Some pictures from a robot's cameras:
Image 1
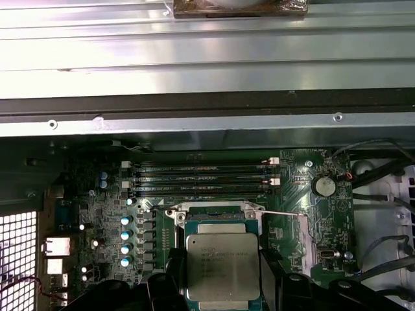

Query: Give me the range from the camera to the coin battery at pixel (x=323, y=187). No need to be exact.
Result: It's roughly 259mm from the lens.
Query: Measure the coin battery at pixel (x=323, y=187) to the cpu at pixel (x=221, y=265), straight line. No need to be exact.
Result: Roughly 158mm in a straight line.
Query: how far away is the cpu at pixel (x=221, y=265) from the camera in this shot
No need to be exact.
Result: Somewhere near 151mm.
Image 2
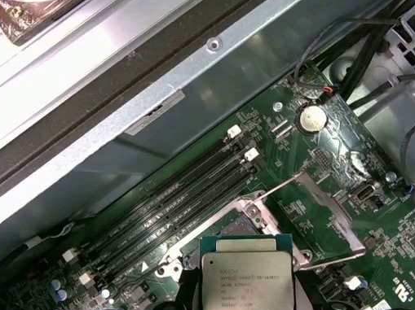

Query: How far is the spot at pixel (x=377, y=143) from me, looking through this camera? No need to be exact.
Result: 237mm or so.
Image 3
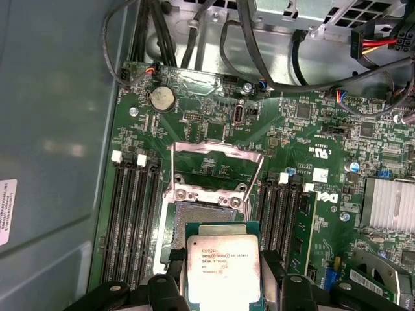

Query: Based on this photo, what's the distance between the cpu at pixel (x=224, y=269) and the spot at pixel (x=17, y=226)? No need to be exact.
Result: About 109mm apart.
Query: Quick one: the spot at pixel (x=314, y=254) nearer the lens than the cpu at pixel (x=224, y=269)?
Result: nope
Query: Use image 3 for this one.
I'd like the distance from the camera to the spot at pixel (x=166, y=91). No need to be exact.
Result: The spot at pixel (x=166, y=91) sits about 217mm away.
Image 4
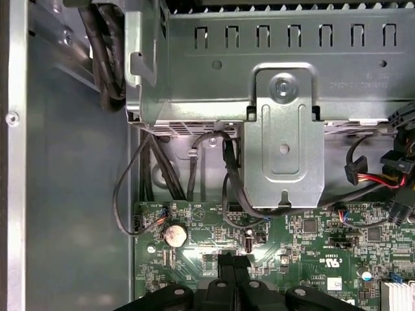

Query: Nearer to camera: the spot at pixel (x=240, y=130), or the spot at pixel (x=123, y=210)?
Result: Looks like the spot at pixel (x=240, y=130).
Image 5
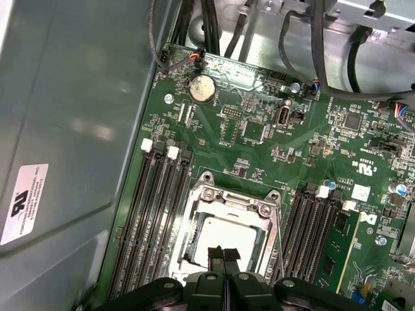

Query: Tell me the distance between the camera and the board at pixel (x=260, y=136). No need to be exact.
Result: Estimated at 204mm.
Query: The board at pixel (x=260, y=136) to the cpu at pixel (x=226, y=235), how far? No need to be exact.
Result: I'd say 82mm.
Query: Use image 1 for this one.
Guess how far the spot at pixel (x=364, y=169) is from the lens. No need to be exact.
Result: Roughly 279mm from the viewpoint.
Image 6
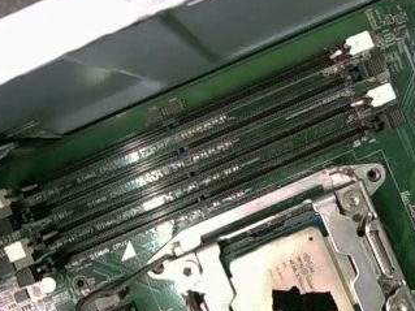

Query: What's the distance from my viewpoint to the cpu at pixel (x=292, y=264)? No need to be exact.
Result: Depth: 199mm.
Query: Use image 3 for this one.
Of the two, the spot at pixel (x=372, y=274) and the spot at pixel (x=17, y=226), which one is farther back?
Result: It's the spot at pixel (x=372, y=274).
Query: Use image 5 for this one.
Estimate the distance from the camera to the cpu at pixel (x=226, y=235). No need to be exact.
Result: Depth: 198mm.
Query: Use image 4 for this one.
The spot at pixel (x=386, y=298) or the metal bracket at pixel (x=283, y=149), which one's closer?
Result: The metal bracket at pixel (x=283, y=149), it seems.
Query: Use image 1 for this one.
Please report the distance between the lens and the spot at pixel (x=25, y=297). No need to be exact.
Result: 216mm from the camera.
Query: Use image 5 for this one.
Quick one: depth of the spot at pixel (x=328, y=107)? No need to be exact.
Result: The spot at pixel (x=328, y=107) sits about 202mm away.
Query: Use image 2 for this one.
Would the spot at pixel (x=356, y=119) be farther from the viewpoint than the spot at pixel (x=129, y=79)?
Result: yep
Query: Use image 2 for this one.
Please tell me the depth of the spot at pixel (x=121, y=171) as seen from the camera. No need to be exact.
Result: Approximately 195mm.
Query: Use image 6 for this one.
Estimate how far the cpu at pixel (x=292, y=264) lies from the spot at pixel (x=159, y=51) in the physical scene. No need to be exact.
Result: 107mm or so.
